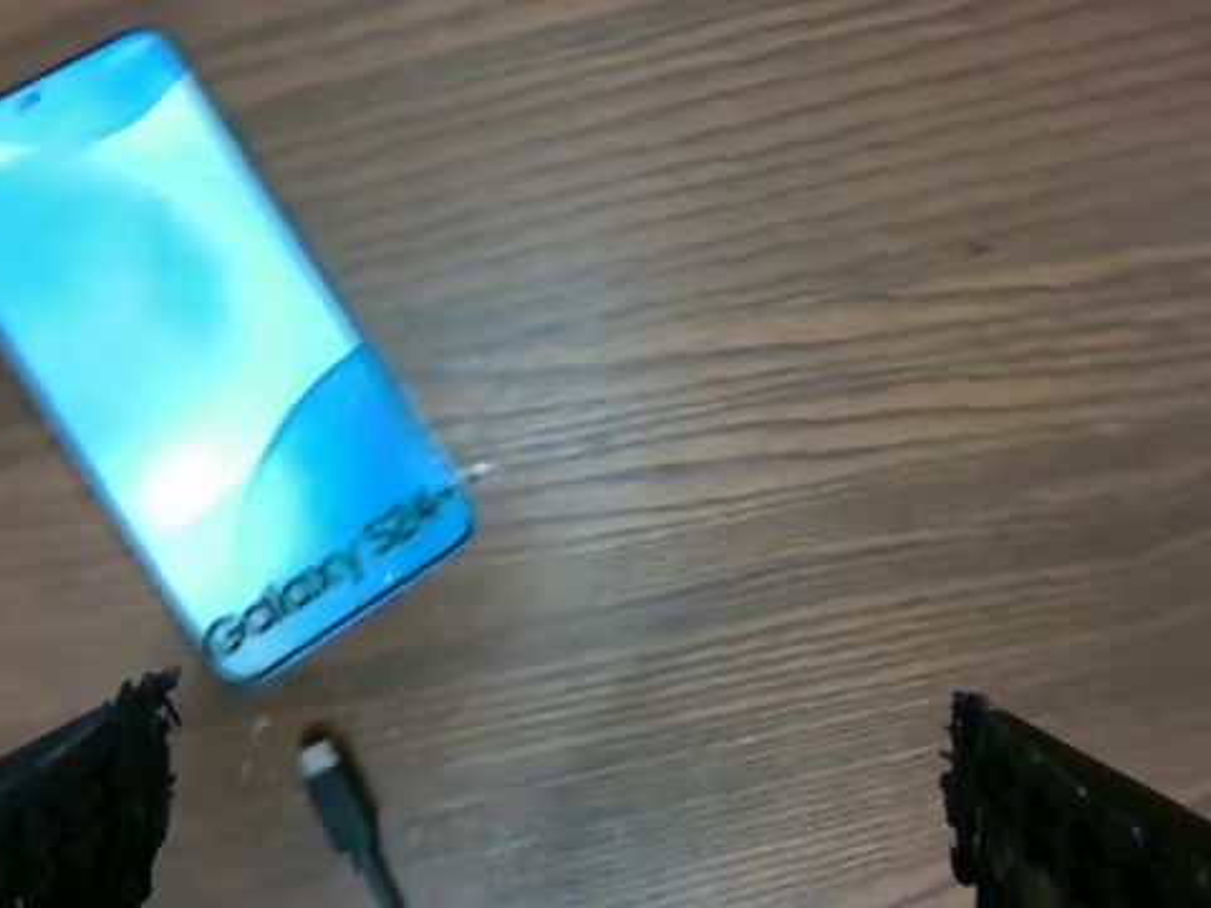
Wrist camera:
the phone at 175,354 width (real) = 0.073 m
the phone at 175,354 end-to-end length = 0.156 m
